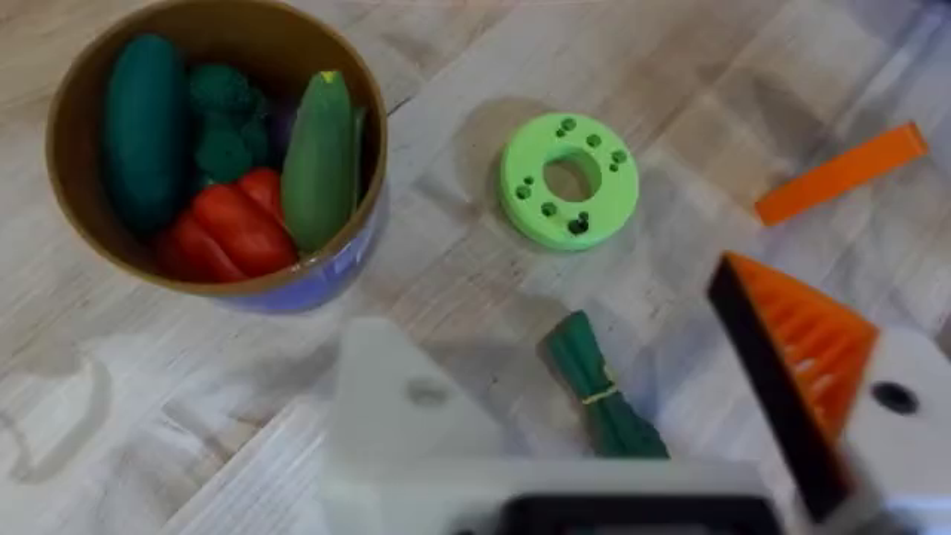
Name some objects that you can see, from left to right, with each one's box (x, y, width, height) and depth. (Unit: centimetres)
- dark green toy cucumber: [103, 34, 84, 202]; 25.6 cm
- red toy pepper: [156, 168, 141, 114]; 26.6 cm
- green toy broccoli: [189, 64, 80, 119]; 27.5 cm
- dark green toy cucumber: [281, 71, 76, 183]; 25.7 cm
- green plastic ring: [499, 113, 140, 138]; 36.4 cm
- dark green tied bundle: [545, 311, 124, 148]; 30.4 cm
- orange rectangular block: [755, 123, 174, 103]; 30.9 cm

